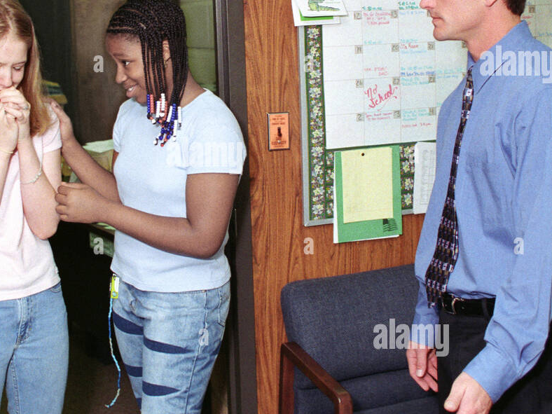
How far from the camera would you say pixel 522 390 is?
5.71 ft

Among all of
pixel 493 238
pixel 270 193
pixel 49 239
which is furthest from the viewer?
pixel 270 193

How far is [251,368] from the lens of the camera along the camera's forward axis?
8.58 feet

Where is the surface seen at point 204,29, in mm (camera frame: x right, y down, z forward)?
(-233, -577, 2506)

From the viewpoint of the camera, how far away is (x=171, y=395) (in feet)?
6.59

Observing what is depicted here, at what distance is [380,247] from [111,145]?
3.25 feet

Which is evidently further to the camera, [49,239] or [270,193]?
[270,193]

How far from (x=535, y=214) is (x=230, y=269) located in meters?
1.15

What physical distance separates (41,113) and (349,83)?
3.57 ft

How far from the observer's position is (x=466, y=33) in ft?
5.91

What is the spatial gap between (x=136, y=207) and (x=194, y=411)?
1.85 feet

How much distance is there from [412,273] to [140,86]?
3.99 ft

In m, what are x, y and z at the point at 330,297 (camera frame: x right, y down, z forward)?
(0.17, 0.29, 2.55)

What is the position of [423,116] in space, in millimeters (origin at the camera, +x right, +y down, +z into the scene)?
(503, -311, 2723)

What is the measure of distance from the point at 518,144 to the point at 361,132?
1.02 m

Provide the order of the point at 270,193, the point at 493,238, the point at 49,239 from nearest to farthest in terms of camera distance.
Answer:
1. the point at 493,238
2. the point at 49,239
3. the point at 270,193

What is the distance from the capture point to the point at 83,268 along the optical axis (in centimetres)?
267

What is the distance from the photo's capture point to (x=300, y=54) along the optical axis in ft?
8.29

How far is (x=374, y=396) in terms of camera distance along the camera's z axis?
2.56m

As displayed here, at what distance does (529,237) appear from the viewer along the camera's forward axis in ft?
5.23

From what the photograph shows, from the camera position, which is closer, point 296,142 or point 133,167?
point 133,167

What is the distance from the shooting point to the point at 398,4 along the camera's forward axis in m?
2.63

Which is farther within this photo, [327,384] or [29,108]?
[327,384]
